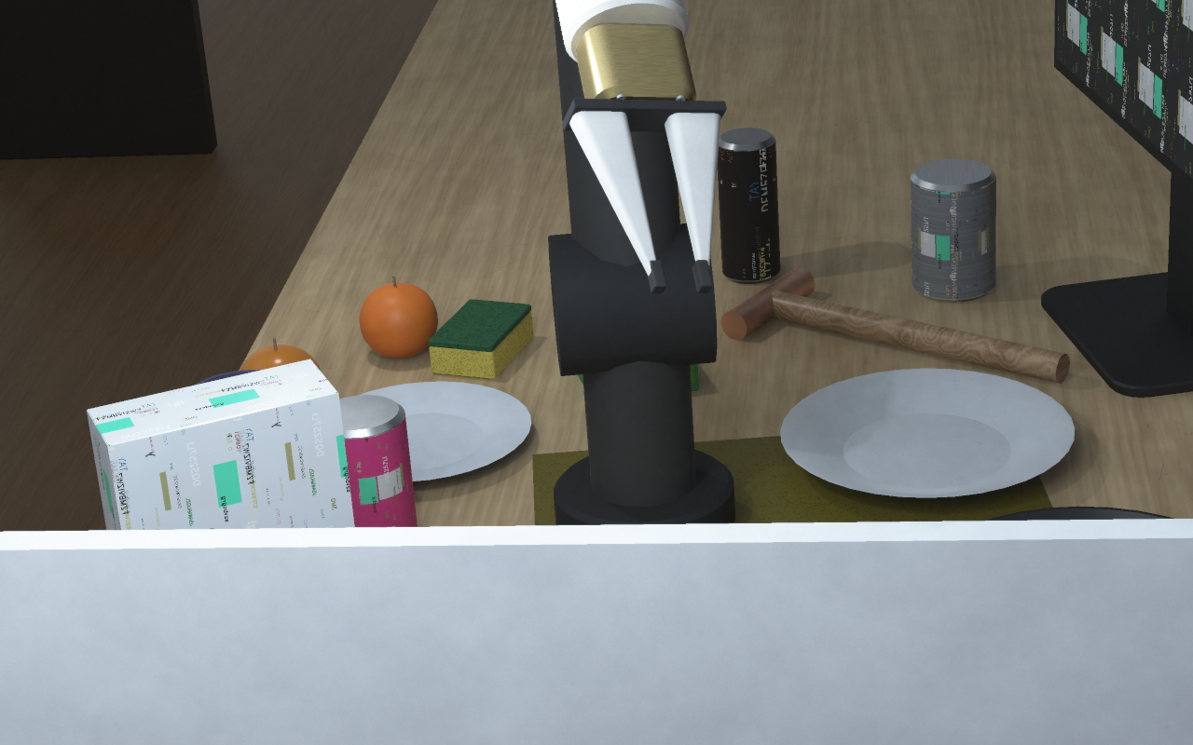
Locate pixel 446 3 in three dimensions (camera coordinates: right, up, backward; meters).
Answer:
(-0.189, 0.467, -3.151)

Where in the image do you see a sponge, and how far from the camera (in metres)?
(481, 339), 2.108 metres

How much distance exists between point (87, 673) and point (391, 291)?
2.814 feet

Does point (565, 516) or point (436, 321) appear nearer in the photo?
point (565, 516)

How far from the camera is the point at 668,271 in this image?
68.31 inches

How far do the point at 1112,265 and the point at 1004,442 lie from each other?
0.38m

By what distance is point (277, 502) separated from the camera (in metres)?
1.59

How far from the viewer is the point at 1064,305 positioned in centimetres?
214.6

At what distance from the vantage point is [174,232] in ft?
15.11

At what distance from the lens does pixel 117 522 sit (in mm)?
1562

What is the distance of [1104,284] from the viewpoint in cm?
218.3

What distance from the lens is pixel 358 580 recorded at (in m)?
1.28

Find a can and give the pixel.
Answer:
[748,205]

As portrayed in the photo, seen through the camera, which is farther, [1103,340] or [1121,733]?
[1103,340]

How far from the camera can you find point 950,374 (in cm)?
201.1

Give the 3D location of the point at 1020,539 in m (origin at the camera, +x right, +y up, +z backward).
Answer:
(0.209, -0.082, -1.229)

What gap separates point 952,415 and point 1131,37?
0.38 m

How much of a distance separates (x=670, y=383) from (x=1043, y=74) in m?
1.11
